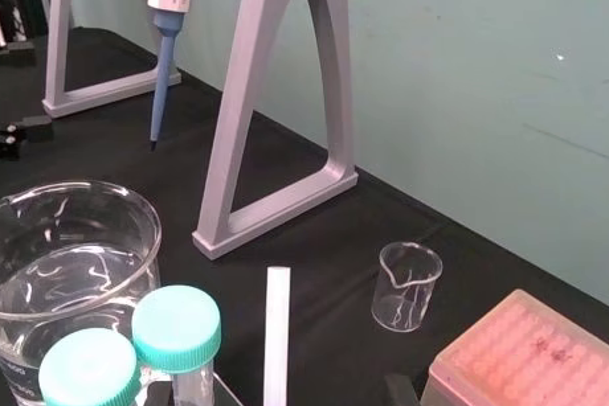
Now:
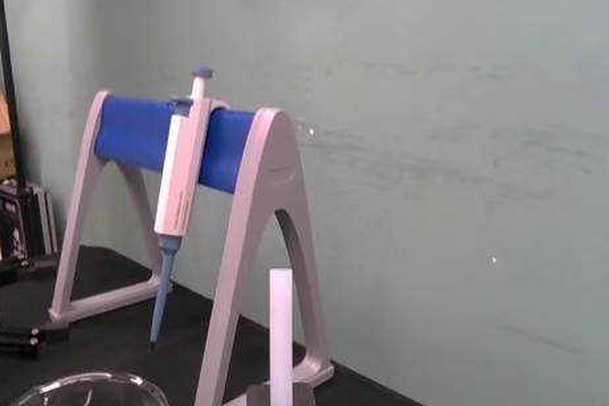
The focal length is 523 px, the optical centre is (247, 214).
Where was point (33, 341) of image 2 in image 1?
[10, 140]
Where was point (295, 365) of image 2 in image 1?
[315, 172]
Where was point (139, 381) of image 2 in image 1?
[125, 192]
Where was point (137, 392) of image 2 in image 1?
[123, 204]
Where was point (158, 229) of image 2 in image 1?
[152, 3]
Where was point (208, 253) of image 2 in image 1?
[224, 40]
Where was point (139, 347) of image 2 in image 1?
[140, 146]
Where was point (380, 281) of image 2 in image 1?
[417, 78]
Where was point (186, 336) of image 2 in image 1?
[194, 134]
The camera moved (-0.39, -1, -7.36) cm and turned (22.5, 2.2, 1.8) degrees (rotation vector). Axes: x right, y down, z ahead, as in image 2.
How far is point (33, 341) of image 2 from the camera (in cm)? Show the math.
Match in image 1: (10, 140)
Lens distortion: small
Corrected for the turn = (10, 140) rotated by (-22.5, -2.2, -1.8) degrees = (-20, 358)
Shift in x = -20 - 33 = -53 px
Pixels from centre = -20 - 247 = -267 px
Depth = (focal length * move right - pixels from centre * move ahead) / shift = (523 * (-0.39) - (-267) * (-7.36)) / (-53) = (-203.97 - 1965.12) / (-53) = -2169.09 / (-53) = 40.9 cm
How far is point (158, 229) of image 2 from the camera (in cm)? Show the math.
Match in image 1: (152, 3)
Lens distortion: small
Corrected for the turn = (152, 3) rotated by (-22.5, -2.2, -1.8) degrees = (135, 221)
Shift in x = 135 - 158 = -23 px
Pixels from centre = 135 - 247 = -112 px
Depth = (focal length * move right - pixels from centre * move ahead) / shift = (523 * (-0.39) - (-112) * (-7.36)) / (-23) = (-203.97 - 824.32) / (-23) = -1028.29 / (-23) = 44.7 cm
